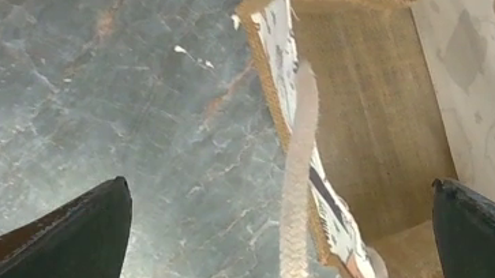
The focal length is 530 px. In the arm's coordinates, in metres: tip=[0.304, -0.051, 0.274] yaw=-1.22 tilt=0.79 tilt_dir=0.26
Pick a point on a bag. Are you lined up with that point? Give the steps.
Bag: pixel (424, 41)
Going straight down, the gripper lands at: (251, 124)
Offset right in the picture ≈ 0.134 m
Offset up in the picture ≈ 0.064 m
Picture right, in the arm's axes = (cos(yaw), sin(yaw)) = (cos(-1.22), sin(-1.22)) = (0.344, -0.939)
Picture up, in the arm's axes = (-sin(yaw), cos(yaw)) = (0.939, 0.344)
Move = offset right × picture right + offset up × picture up = 0.134 × (0.344, -0.939) + 0.064 × (0.939, 0.344) = (0.106, -0.104) m
Target = tip + move = (0.304, -0.051) + (0.106, -0.104) = (0.410, -0.155) m
Length of the move = √(0.106² + (-0.104)²) = 0.148 m
Lined up (within 0.02 m)? 0.148 ≥ 0.02, so no
